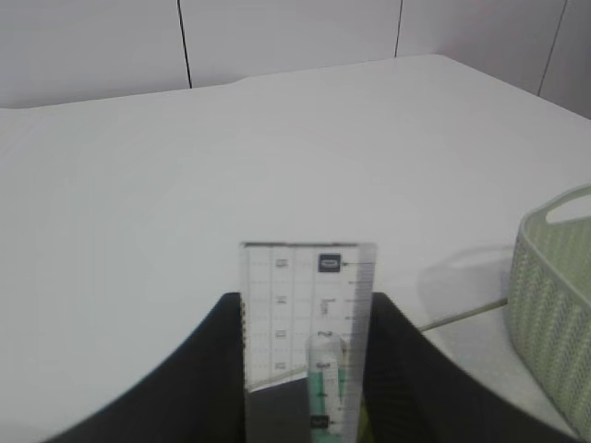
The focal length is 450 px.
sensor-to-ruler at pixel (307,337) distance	13 centimeters.
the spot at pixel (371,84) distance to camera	77 centimeters.
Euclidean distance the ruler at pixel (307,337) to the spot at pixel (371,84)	70 centimeters.
